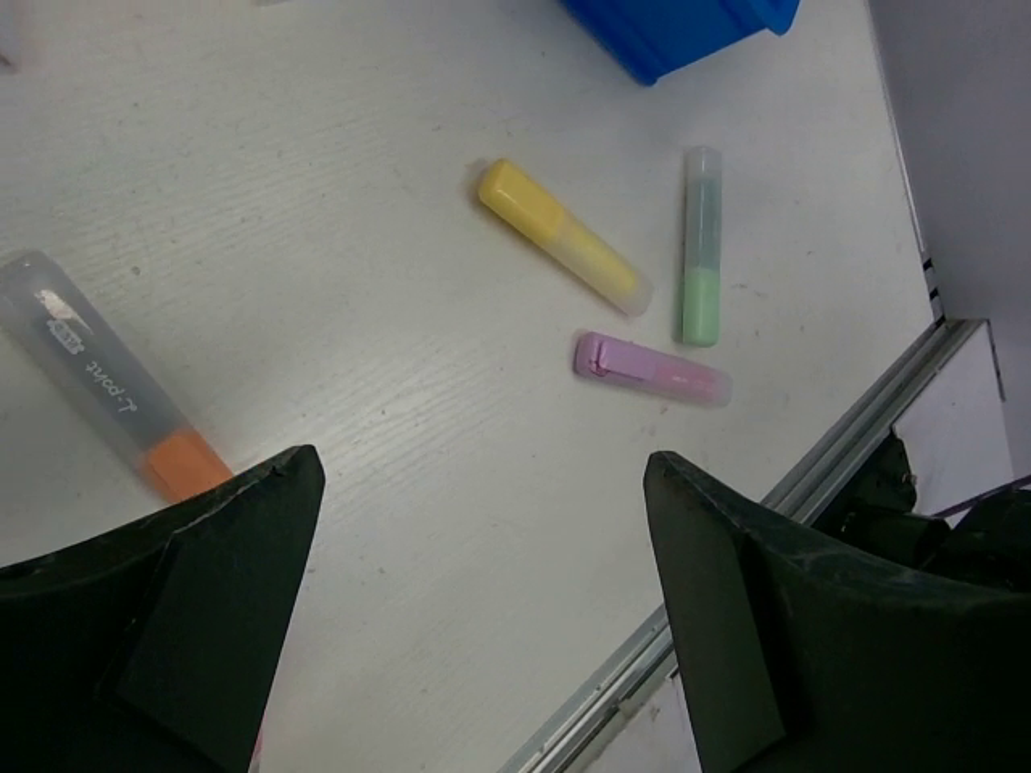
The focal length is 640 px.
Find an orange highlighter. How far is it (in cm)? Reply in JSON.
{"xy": [44, 310], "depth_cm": 20.6}
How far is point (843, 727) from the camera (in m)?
0.07
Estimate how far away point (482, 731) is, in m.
0.32
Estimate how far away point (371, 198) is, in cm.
27.5
